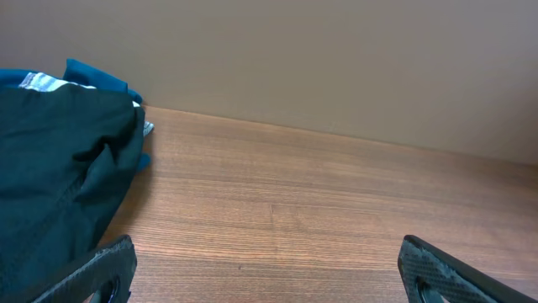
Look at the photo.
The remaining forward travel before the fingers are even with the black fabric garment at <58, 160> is 16.2cm.
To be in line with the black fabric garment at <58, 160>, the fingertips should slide 20.6cm left.
